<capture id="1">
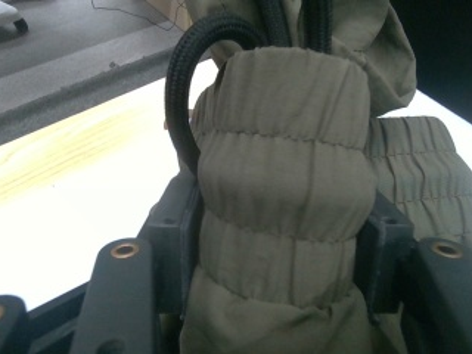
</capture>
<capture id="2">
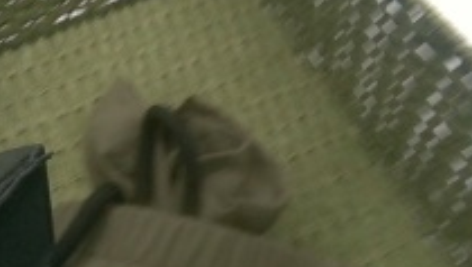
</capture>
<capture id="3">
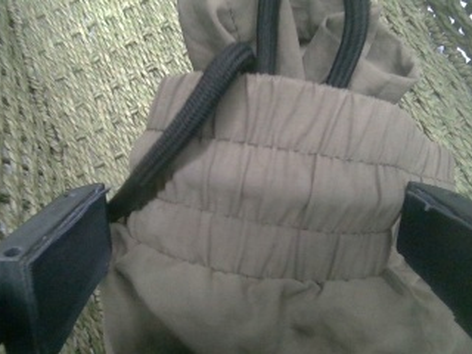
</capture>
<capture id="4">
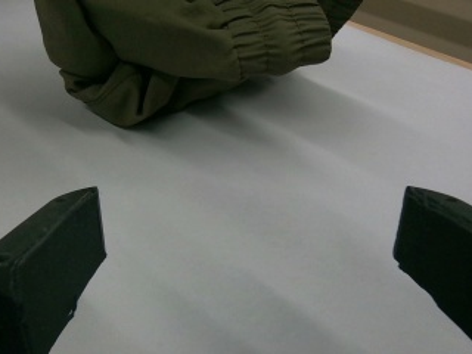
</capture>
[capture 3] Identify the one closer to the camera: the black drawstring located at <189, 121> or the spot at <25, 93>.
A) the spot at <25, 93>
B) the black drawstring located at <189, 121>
B)
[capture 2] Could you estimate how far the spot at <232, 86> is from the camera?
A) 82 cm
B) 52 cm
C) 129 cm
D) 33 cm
D)
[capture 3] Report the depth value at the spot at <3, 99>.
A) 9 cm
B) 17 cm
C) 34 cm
B)
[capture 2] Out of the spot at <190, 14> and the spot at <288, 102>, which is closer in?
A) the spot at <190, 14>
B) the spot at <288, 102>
B)
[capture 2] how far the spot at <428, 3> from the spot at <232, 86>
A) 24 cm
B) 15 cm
B)
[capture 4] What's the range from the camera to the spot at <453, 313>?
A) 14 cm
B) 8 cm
B)
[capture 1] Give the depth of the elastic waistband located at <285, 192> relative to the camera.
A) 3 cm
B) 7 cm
B)
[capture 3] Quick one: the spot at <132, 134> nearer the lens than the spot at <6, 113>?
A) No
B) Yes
A)
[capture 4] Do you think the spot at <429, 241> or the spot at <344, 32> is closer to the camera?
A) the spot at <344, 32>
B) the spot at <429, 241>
B)
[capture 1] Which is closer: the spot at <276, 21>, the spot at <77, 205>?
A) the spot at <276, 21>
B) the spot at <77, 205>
A)
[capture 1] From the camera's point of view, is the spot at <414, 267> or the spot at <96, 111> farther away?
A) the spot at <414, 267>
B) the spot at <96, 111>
B)
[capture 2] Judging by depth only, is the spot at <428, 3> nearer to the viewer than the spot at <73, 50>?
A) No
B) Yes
B)
